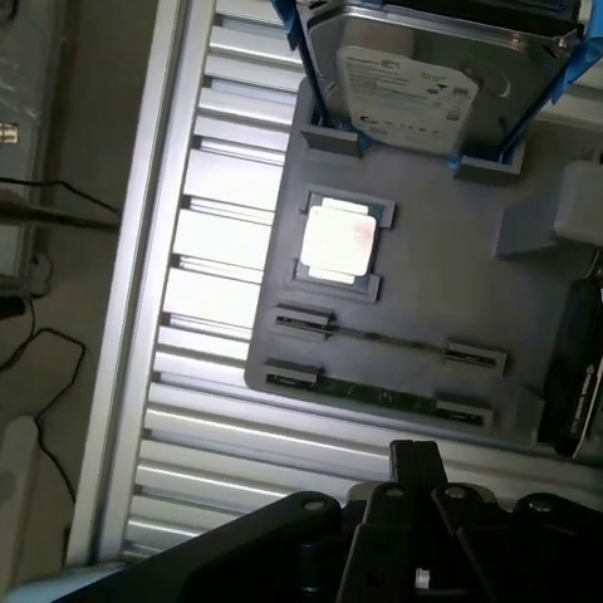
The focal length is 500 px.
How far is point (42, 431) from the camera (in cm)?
118.3
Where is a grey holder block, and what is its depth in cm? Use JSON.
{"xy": [587, 204], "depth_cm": 17.9}
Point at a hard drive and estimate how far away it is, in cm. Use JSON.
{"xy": [429, 76], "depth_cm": 20.4}
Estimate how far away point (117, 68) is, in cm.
109.1
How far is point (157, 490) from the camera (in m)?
0.34
